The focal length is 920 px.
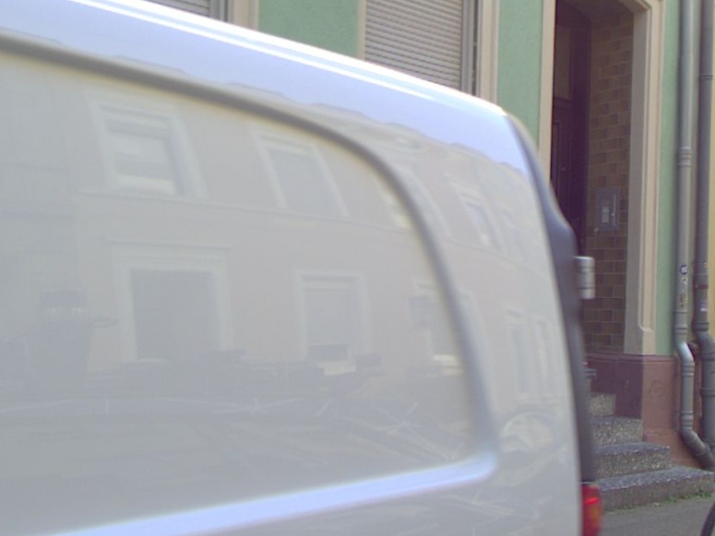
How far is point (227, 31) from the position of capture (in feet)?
4.03

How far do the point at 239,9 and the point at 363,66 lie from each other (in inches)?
12.5

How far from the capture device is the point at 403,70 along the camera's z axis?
4.73ft

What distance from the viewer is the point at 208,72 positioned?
1.18 metres

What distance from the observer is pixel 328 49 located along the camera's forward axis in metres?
1.43

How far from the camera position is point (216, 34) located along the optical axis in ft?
4.81

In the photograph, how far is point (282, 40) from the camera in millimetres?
1309

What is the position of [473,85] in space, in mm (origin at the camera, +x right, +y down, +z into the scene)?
(201, -302, 1595)

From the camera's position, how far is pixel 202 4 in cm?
119

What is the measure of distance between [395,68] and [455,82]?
104 millimetres

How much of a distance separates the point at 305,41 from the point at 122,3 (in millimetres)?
254

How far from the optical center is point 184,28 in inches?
56.1

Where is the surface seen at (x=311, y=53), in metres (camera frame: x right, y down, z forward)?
(-0.07, -0.33, 1.49)

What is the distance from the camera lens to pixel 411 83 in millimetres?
1650

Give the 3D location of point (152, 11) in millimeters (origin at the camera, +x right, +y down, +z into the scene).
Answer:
(-285, -342, 1309)
